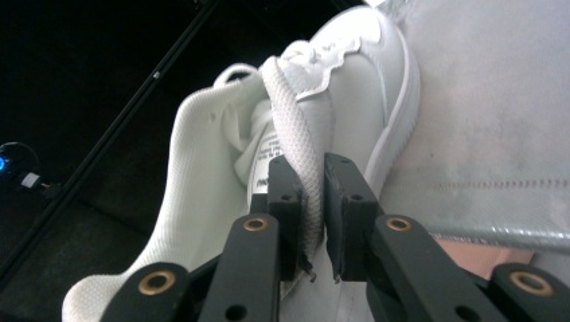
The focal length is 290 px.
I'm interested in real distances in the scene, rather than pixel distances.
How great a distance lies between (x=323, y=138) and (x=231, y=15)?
1286mm

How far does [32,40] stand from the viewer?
875 millimetres

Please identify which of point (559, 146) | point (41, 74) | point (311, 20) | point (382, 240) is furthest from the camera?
point (311, 20)

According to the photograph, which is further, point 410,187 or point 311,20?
point 311,20

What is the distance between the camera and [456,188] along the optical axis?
12.7 cm

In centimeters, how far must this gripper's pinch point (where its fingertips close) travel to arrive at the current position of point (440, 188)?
6.9

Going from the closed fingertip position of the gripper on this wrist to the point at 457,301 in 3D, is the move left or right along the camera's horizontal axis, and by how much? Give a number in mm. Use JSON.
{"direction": "right", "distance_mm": 20}

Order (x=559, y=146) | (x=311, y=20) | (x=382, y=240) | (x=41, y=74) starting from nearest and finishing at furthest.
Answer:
(x=382, y=240)
(x=559, y=146)
(x=41, y=74)
(x=311, y=20)

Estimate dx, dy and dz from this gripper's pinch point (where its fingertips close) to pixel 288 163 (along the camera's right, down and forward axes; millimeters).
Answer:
(-7, -6, -6)

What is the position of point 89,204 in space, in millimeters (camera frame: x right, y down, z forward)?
(-673, 152, 1002)

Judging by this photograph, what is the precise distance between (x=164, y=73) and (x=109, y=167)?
38.8 centimetres

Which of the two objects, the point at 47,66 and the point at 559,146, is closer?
the point at 559,146

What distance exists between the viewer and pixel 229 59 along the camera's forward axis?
1.237 m

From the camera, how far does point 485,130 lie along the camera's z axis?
13.6cm

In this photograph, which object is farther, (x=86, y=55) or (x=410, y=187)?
(x=86, y=55)

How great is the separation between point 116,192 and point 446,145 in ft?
3.731

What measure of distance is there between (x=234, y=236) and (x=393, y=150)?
0.126 meters

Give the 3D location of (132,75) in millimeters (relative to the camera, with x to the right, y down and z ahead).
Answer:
(-540, -302, 1034)

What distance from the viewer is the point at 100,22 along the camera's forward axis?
0.978m

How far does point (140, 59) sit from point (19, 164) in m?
0.497

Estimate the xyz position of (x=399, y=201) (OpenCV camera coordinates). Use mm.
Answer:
(62, 22, 156)

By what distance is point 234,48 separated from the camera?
49.23 inches

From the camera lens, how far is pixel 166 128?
1130mm

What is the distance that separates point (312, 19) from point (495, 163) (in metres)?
1.310

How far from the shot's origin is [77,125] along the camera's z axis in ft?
3.098

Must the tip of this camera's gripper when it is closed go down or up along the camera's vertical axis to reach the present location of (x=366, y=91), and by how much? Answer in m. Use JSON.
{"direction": "up", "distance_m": 0.045}

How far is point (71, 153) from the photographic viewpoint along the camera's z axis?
3.069ft
